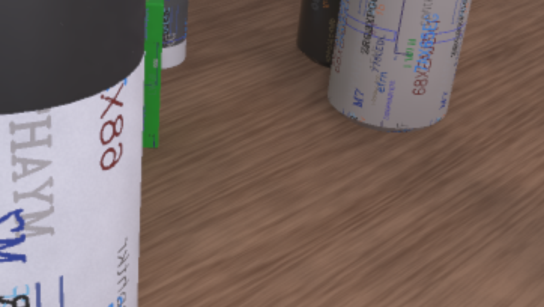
the surface at x=18, y=185 ↔ the surface at x=63, y=169 distance: 0.012 metres.
depth of the surface at x=63, y=169: 0.230 metres.
depth to the jar @ x=403, y=14: 0.528 metres.
3D dist the surface at x=489, y=202 to the surface at x=368, y=98: 0.096 metres.
depth at the surface at x=18, y=185: 0.224 metres.
